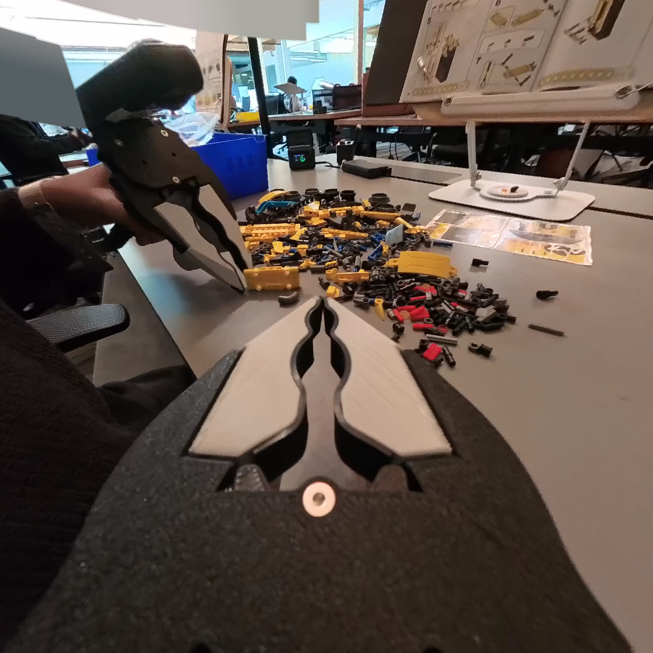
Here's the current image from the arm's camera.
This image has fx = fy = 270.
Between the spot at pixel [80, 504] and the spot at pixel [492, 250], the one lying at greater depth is the spot at pixel [492, 250].
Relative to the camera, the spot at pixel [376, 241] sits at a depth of 359 mm.
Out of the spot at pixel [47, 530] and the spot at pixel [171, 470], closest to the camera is the spot at pixel [171, 470].
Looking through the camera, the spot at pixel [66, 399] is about 189 mm away.
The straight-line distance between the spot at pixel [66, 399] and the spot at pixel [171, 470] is 195 mm.
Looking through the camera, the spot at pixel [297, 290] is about 291 mm away.
